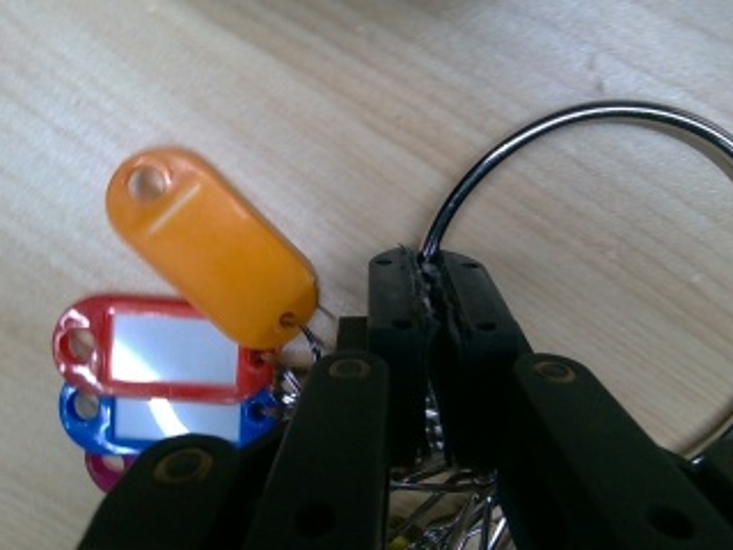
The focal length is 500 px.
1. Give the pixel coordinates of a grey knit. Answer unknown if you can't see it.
unknown
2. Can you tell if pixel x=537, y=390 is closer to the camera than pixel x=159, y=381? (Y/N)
Y.
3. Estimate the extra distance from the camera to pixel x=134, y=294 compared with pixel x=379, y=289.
Approx. 2.9 cm.
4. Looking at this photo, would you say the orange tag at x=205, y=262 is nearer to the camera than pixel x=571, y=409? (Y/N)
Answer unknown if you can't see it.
N.
